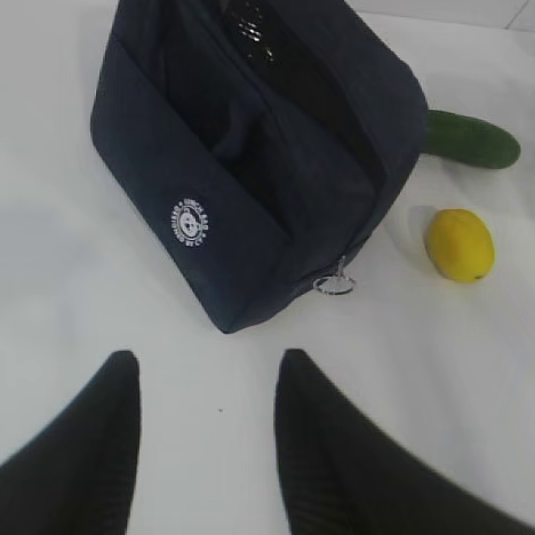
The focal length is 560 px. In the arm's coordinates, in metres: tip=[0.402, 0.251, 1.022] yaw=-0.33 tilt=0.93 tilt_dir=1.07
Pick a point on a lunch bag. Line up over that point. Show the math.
Lunch bag: at (256, 146)
Where the gripper would land: (106, 511)
Error right in the picture ≈ 0.052 m
Error up in the picture ≈ 0.166 m
Picture right, in the arm's axes = (cos(yaw), sin(yaw)) = (cos(-0.33), sin(-0.33)) = (0.946, -0.324)
Picture up, in the arm's axes = (-sin(yaw), cos(yaw)) = (0.324, 0.946)
Move = error right × picture right + error up × picture up = 0.052 × (0.946, -0.324) + 0.166 × (0.324, 0.946) = (0.103, 0.140) m
Target = tip + move = (0.402, 0.251) + (0.103, 0.140) = (0.505, 0.391) m
Distance to move = √(0.103² + 0.140²) = 0.174 m
Lined up to begin with (within 0.02 m)? 0.174 ≥ 0.02, so no
